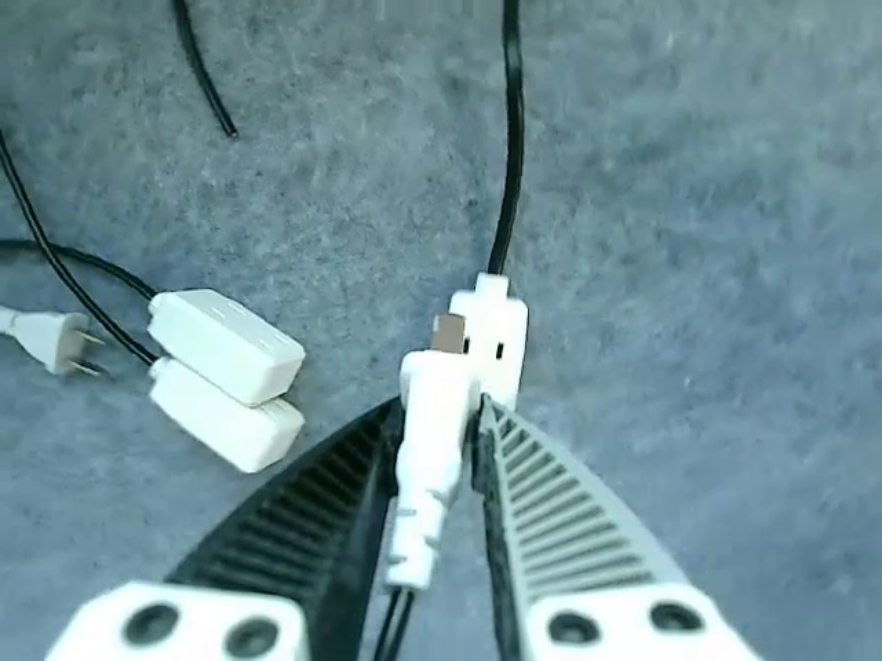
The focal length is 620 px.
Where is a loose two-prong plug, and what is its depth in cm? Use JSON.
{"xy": [48, 340], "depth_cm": 23.2}
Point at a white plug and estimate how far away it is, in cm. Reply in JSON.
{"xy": [429, 462], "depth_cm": 11.6}
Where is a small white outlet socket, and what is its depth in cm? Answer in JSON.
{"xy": [499, 338], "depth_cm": 21.4}
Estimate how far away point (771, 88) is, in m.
0.221
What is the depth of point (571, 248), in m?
0.230
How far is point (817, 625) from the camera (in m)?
0.246
